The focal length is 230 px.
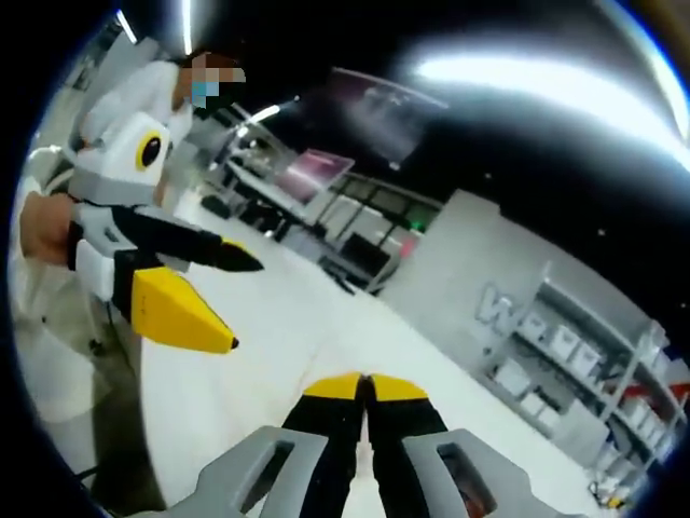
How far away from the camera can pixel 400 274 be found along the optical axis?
309.4 centimetres

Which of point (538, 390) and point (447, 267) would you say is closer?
point (538, 390)

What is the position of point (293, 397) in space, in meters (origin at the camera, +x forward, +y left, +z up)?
(0.184, 0.061, -0.121)

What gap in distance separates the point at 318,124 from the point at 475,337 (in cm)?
269.7

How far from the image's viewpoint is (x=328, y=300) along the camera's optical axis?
1.889ft

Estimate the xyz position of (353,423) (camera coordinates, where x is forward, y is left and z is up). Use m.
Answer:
(0.063, 0.002, -0.051)

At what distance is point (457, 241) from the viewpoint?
2.907m

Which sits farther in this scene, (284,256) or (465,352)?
(465,352)

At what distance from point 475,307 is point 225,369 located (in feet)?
9.499

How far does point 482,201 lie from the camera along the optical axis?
9.516 feet

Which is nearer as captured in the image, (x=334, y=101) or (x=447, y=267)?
(x=334, y=101)

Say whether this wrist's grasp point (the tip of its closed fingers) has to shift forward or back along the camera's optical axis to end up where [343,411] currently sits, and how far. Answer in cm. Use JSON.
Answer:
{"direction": "back", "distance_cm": 5.9}

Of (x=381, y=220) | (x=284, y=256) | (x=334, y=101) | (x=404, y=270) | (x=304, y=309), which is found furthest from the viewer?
(x=381, y=220)

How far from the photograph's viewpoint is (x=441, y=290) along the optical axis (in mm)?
2816

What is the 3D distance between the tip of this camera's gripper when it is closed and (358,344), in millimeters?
321

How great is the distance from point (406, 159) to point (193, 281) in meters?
0.679

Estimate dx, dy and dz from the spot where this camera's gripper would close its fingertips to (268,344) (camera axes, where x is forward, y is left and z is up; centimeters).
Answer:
(10.7, 11.3, -3.1)

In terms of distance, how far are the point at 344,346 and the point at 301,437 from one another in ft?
1.120

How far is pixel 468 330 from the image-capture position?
2.506 meters

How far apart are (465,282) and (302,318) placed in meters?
2.770

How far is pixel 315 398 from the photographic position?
7.7 centimetres

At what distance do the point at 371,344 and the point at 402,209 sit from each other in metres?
4.008

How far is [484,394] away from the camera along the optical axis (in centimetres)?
78.2

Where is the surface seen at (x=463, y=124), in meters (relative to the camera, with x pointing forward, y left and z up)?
(2.049, -1.194, 1.651)

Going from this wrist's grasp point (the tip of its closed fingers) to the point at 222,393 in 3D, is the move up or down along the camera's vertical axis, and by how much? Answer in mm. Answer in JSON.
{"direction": "down", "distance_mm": 38}

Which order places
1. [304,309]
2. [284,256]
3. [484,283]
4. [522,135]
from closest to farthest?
[304,309], [284,256], [522,135], [484,283]

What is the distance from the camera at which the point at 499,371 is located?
1848 mm
